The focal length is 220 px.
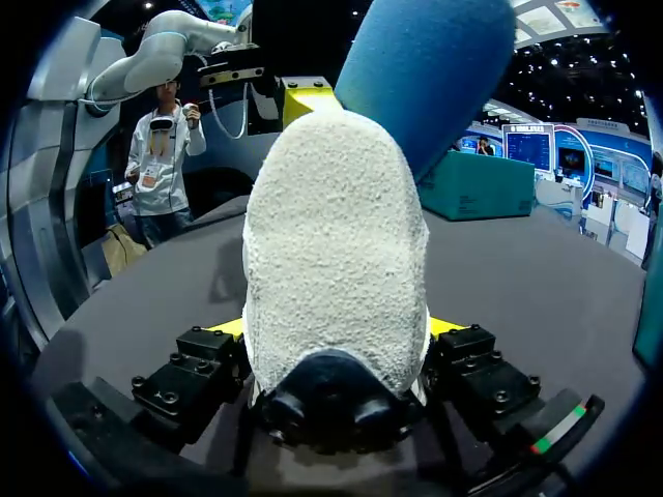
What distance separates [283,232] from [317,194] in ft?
0.048

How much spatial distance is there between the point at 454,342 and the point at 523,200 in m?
0.559

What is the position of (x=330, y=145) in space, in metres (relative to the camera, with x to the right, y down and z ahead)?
(-0.002, -0.027, 0.061)

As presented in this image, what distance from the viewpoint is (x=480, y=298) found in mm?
168

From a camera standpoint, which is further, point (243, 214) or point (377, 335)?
point (243, 214)

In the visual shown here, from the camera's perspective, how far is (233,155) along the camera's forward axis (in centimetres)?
225.3

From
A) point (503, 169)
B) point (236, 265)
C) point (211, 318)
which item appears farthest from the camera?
point (503, 169)

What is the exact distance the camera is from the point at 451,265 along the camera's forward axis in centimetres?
23.3

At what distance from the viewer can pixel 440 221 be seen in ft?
1.328

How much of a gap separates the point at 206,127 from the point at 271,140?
0.883m

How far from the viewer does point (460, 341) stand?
0.220ft

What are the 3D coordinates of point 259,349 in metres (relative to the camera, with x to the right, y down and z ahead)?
(-0.025, 0.036, 0.061)

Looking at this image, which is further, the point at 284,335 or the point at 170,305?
the point at 170,305

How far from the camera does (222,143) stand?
2184 mm

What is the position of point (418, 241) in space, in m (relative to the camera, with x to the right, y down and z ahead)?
(0.025, 0.001, 0.064)

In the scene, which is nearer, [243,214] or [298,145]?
[298,145]

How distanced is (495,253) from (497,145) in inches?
292.14

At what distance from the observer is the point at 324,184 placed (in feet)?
0.201

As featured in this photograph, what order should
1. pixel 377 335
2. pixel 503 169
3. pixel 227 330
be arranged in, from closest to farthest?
pixel 377 335 → pixel 227 330 → pixel 503 169

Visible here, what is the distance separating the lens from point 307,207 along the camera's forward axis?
0.202ft

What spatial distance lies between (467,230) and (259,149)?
2466 mm

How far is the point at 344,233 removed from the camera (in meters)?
0.060

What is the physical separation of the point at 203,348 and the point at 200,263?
0.823 feet
